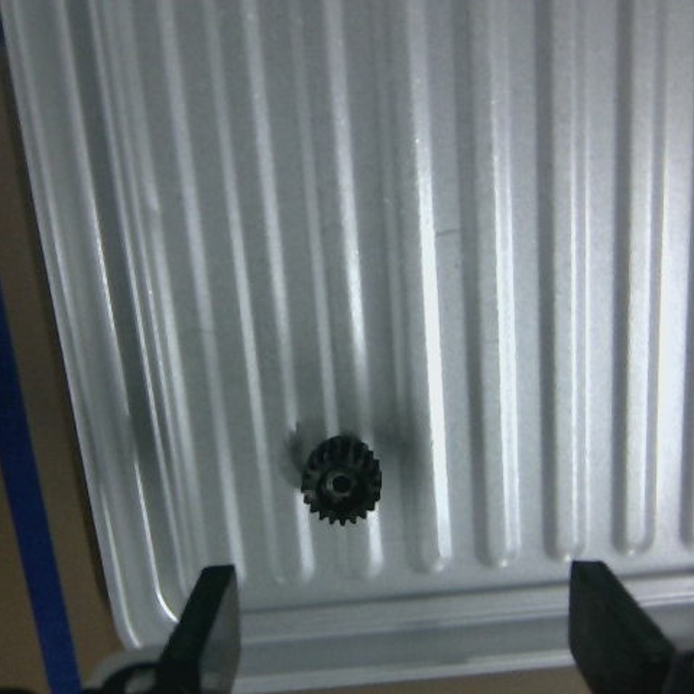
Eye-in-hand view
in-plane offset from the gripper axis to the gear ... Left: 15 millimetres, then up: 18 millimetres.
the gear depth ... 182 millimetres.
